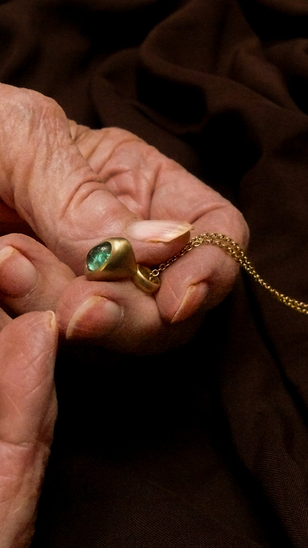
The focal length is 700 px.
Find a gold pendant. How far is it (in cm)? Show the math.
Location: (118, 265)
Edge pixels: (89, 252), (160, 283)
Apparent size = sqrt((160 - 89)**2 + (283 - 252)**2) = 77 px
Actual size ~ 1.8 cm
Distance = focal length * actual size / apparent size = 700 * 1.8 / 77 = 16.4 cm
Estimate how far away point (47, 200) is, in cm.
17.5
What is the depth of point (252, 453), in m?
0.181
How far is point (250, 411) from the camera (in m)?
0.188
